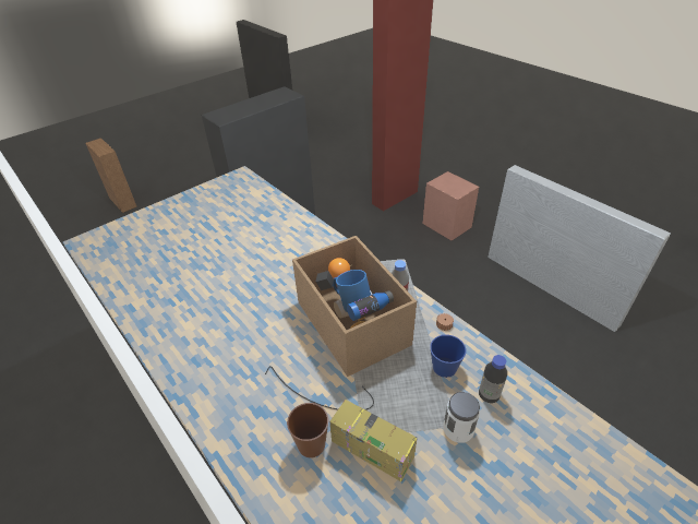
Give the depth of the point at column 578, row 231 relative to the camera.
Answer: Somewhere near 2.35 m.
Report the depth value at the cup at column 446, row 353.
Answer: Estimated at 1.23 m.
Camera-to-bottle at column 369, row 305 range?
Answer: Roughly 1.18 m.
Find the depth of the point at column 456, row 310.
Answer: Estimated at 2.60 m.
Is the jar at column 461, row 417 at less than 0.5 m from the camera? Return a boolean.
Answer: False
Looking at this photo, what's the depth of the point at column 356, row 441?
Answer: Its depth is about 1.01 m.
Can you tell how far the point at column 623, row 287 is from the camera?
Answer: Estimated at 2.30 m.
Which is farther away in this picture, the point at column 627, row 250 or the point at column 373, row 323?
Answer: I'd go with the point at column 627, row 250.
